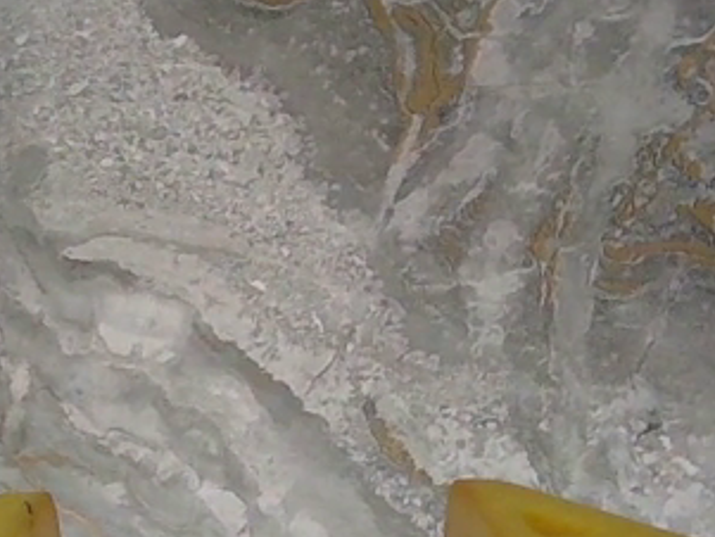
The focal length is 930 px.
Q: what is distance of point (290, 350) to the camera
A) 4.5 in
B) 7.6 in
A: B) 7.6 in
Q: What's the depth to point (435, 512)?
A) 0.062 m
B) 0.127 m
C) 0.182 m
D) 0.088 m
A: C) 0.182 m
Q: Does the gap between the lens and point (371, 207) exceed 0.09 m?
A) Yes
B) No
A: A) Yes
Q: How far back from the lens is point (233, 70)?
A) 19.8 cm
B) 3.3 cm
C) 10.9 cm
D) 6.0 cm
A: A) 19.8 cm
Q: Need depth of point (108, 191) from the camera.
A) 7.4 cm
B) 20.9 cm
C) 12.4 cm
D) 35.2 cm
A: B) 20.9 cm
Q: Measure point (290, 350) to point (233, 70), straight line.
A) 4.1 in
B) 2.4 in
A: B) 2.4 in
